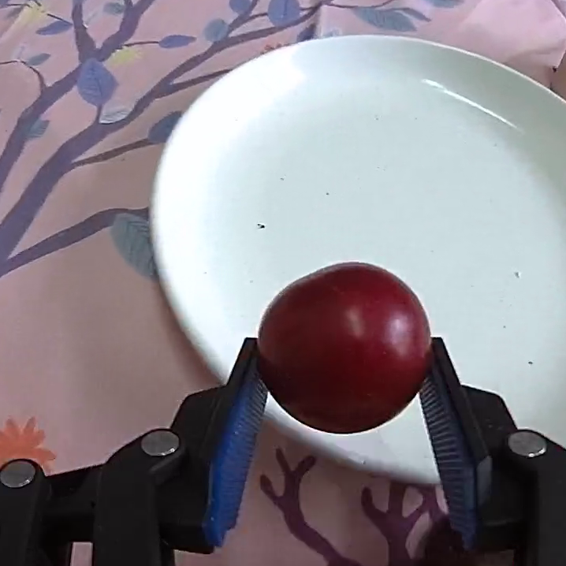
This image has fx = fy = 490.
Question: As seen in the frame, should the white plate at (x=425, y=160) be carried up or down to reach the red tomato at (x=346, y=334)?
Answer: Down.

Question: Does the red tomato at (x=346, y=334) come in wider than 0.08 meters?
Answer: No.

Question: When the white plate at (x=425, y=160) is moved over to the red tomato at (x=346, y=334), does it end up farther from the camera or closer to it?
Answer: Closer.

Question: Camera stays still; the white plate at (x=425, y=160) moves. Right or left to be horizontally centred?
Answer: Left.

